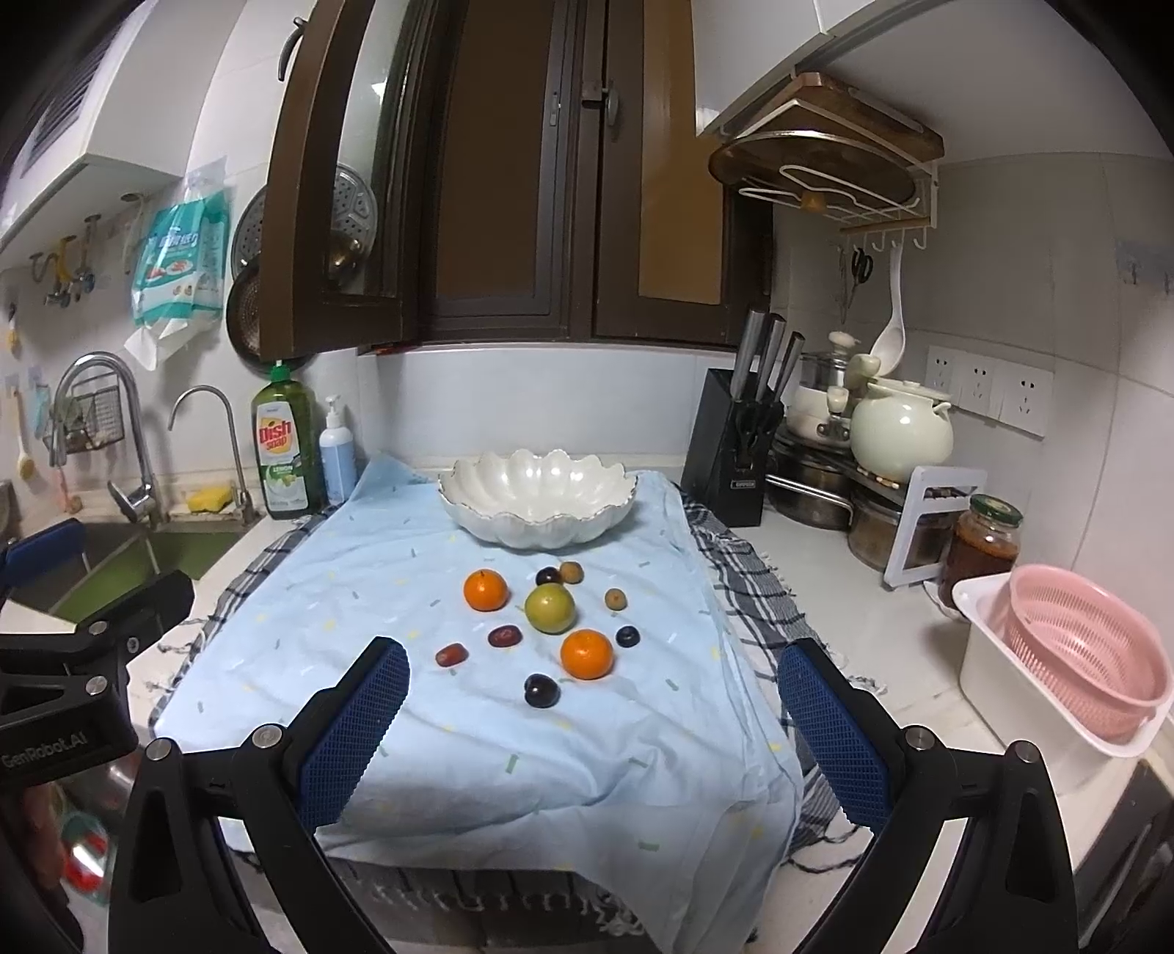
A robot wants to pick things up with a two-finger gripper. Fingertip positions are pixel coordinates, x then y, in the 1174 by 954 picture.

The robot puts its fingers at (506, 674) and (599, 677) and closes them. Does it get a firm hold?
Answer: No

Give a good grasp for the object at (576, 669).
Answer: [[548, 658], [625, 659]]

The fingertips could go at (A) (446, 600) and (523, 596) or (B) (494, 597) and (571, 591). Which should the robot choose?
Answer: A

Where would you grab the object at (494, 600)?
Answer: [[456, 583], [522, 609]]

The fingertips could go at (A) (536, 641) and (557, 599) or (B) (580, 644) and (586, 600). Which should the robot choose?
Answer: A

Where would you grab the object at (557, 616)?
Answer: [[516, 624], [584, 620]]

